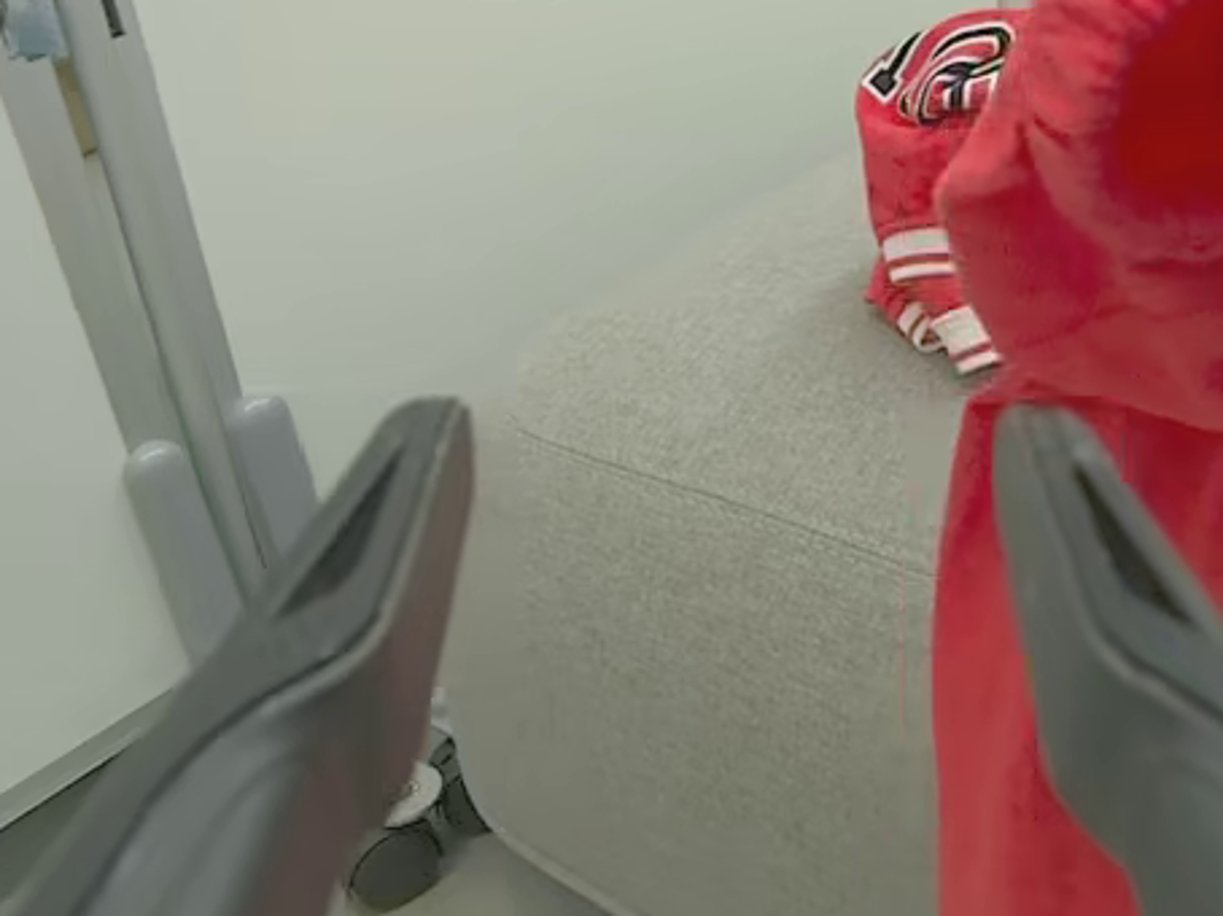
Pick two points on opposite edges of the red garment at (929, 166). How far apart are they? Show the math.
True span ≈ 11.7 cm
Edge pixels: (920, 349), (936, 26)
Span in pixels = √((936 − 920)² + (349 − 26)²) = 323 px
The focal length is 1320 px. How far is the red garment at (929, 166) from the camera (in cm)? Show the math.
Distance = focal length × true span ÷ span in pixels = 1320 × 11.7 ÷ 323 = 47.8 cm
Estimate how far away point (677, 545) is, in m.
0.484
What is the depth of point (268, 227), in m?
0.791
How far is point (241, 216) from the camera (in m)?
0.776
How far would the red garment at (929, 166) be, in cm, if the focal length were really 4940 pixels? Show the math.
Distance = focal length × true span ÷ span in pixels = 4940 × 11.7 ÷ 323 = 178.9 cm
